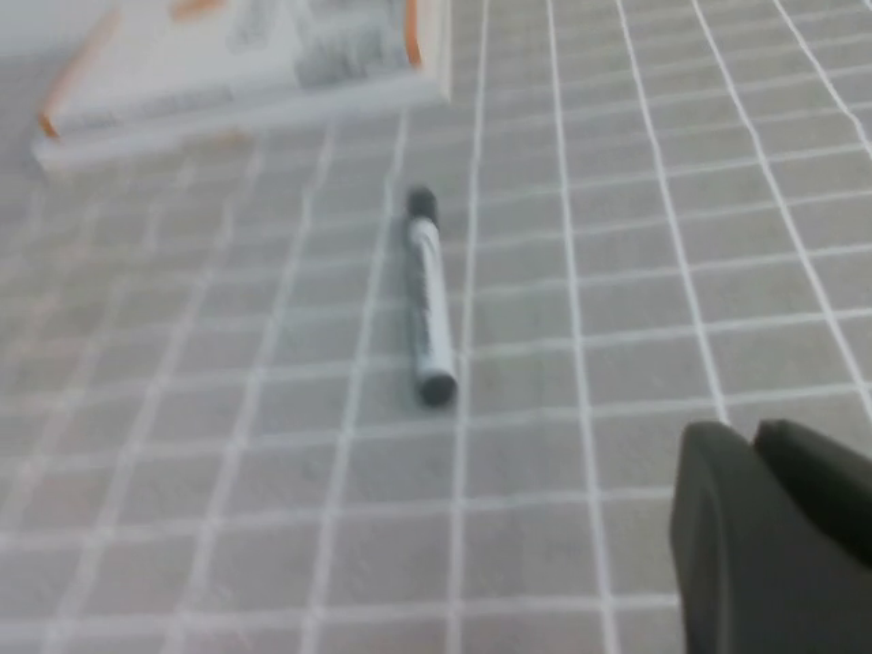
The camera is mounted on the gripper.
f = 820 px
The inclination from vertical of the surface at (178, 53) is 88 degrees.
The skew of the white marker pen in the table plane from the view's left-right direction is 87 degrees.
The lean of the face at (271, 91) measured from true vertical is 21 degrees.
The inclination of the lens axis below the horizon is 39 degrees.
